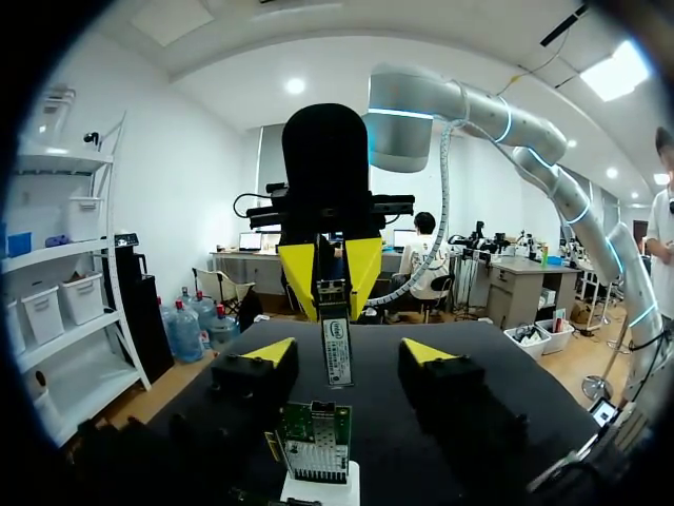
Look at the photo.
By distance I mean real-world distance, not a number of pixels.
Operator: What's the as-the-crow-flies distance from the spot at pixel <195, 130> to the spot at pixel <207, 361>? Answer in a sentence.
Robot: I'd say 2.34 metres.
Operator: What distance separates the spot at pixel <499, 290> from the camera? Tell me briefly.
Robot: About 1.61 metres.
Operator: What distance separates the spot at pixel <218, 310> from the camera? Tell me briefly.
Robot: Somewhere near 1.32 metres.
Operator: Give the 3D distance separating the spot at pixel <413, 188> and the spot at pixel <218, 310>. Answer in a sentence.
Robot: The distance is about 2.67 metres.
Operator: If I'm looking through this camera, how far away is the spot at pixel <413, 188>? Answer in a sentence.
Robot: I'd say 2.81 metres.
